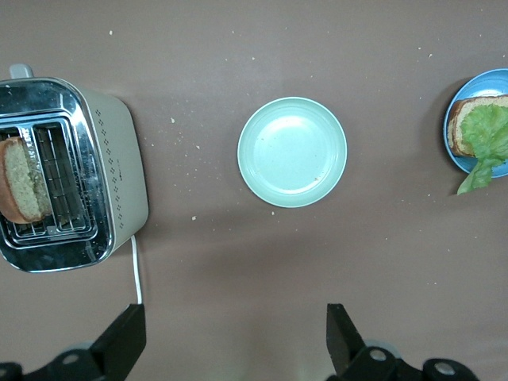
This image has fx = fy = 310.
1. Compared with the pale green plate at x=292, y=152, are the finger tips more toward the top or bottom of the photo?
bottom
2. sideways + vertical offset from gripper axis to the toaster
18.8 cm left / 6.7 cm up
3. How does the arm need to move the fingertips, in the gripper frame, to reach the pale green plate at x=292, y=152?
7.6 cm right / 10.4 cm up / 41.7 cm forward
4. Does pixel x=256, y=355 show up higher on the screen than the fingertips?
no
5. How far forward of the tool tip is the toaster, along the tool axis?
26.1 cm
